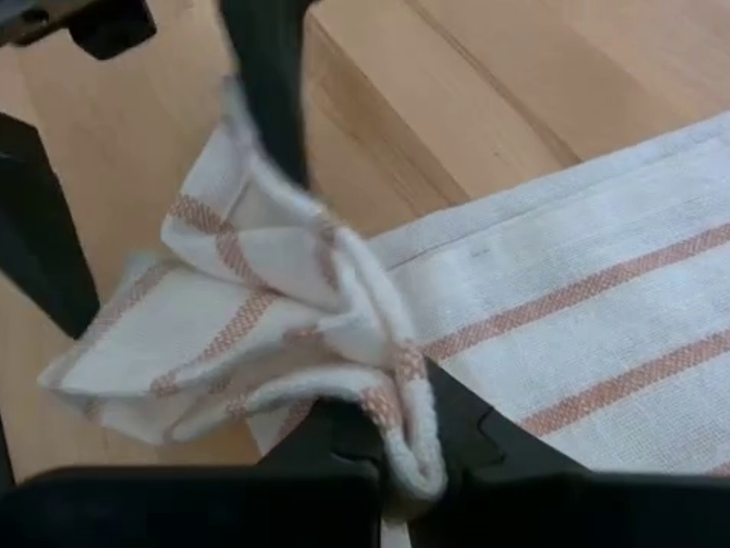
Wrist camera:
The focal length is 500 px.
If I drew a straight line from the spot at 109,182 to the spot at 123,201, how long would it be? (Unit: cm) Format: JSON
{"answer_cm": 1.3}
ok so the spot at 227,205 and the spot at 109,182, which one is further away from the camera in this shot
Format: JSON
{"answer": "spot at 109,182"}
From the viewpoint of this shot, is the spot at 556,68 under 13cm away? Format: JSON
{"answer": false}
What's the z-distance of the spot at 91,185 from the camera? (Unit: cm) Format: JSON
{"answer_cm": 20.5}
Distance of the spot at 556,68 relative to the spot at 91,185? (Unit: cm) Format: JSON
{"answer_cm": 20.8}
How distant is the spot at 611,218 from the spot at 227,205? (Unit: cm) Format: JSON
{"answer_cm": 14.0}
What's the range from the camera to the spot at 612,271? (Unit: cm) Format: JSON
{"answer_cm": 17.7}
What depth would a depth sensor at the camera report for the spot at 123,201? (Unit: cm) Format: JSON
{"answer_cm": 20.1}
